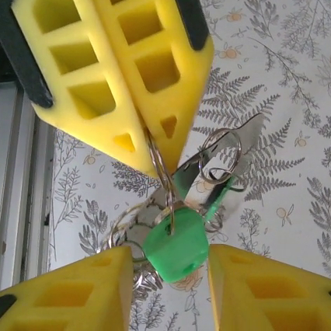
how much further forward from the fingertips to the green-headed key seen at (176, 247)
Report lengths in m.
The green-headed key seen at (176, 247): 0.006 metres.
What lateral offset do the fingertips have to make up to be aligned with the green-headed key seen at (176, 247)? Report lengths in m.
That's 0.002 metres to the right.
